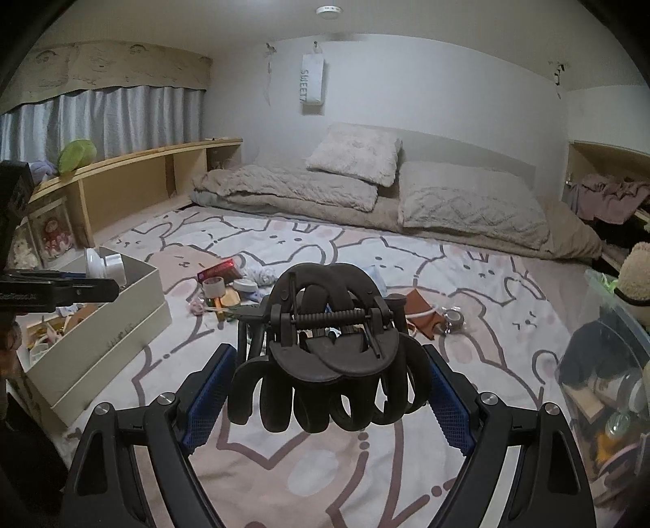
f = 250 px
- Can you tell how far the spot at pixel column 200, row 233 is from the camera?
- 0.777 m
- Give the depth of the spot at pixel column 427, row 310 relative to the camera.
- 0.438 m
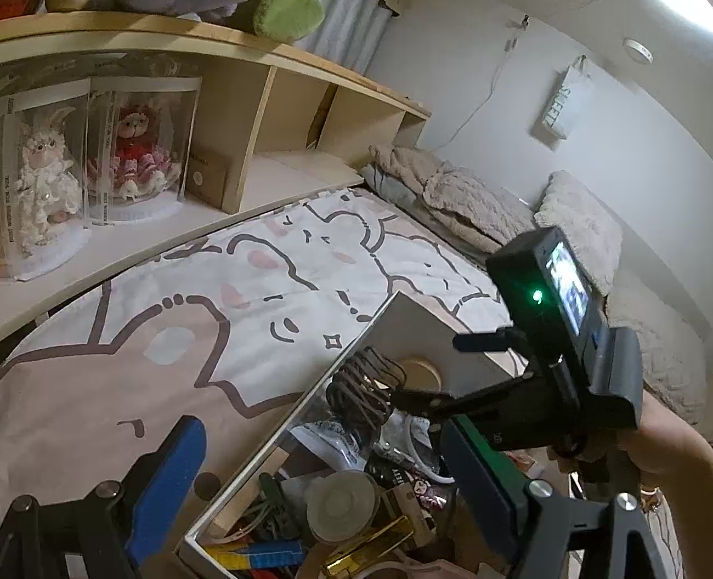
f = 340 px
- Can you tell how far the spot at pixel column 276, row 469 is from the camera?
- 0.226 m
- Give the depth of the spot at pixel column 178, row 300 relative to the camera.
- 0.337 m
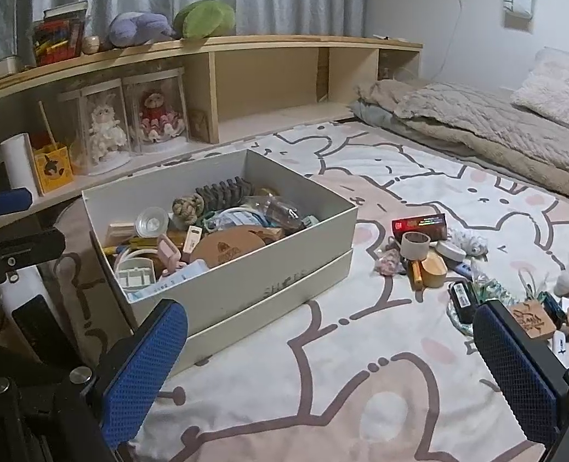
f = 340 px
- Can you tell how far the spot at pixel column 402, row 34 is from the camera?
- 1.316 m
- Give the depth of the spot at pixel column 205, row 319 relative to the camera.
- 0.334 m
